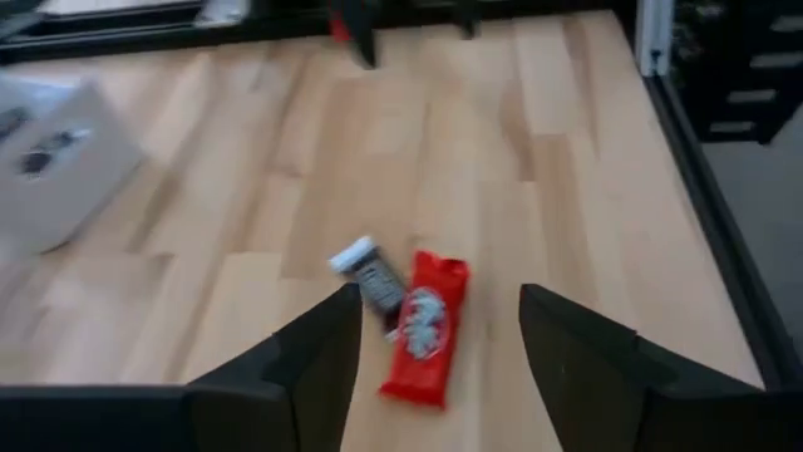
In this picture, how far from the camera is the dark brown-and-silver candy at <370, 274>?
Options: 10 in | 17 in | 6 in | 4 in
10 in
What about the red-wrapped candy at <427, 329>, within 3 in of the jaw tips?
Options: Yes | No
No
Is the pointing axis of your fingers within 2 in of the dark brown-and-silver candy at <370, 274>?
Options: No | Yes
No
